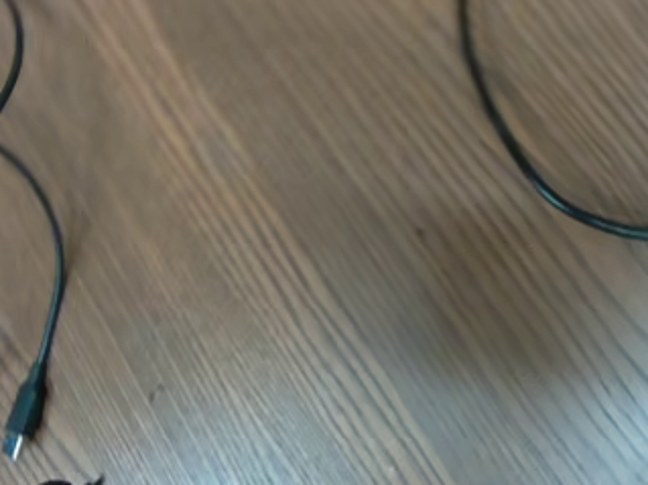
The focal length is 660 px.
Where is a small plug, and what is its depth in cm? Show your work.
Location: (29, 404)
Opposite edges: (10, 456), (44, 369)
Apparent size = √((44 - 10)² + (456 - 369)²) = 93 px
Actual size ≈ 5.1 cm
Depth = focal length × actual size / apparent size = 660 × 5.1 / 93 = 36.2 cm
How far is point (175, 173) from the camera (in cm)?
33.7
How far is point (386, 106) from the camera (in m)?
0.314
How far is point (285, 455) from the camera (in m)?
0.324
